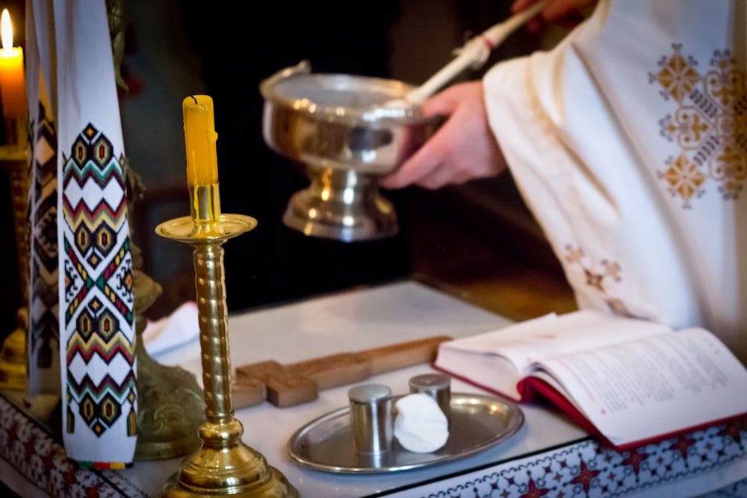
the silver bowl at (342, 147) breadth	0.21 m.
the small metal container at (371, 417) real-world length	0.06 m.
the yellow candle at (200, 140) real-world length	0.07 m.
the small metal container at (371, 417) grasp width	0.04 m.
